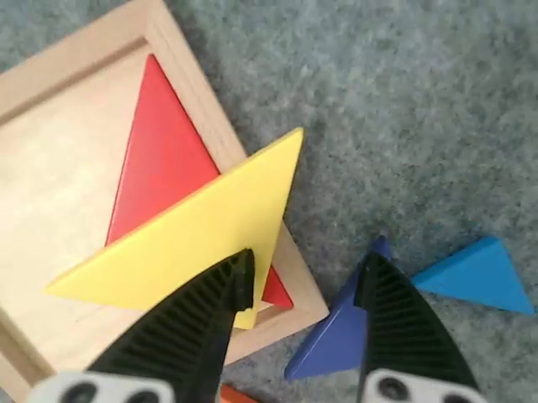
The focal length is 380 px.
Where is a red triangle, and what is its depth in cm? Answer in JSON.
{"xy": [160, 160], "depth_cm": 12.1}
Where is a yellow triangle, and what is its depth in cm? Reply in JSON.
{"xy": [203, 227], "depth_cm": 12.3}
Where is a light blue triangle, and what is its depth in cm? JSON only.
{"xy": [471, 278], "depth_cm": 13.5}
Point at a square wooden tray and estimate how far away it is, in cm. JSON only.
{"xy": [76, 57], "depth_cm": 11.3}
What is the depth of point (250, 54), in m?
0.120
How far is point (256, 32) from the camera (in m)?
0.118
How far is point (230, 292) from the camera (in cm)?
10.8
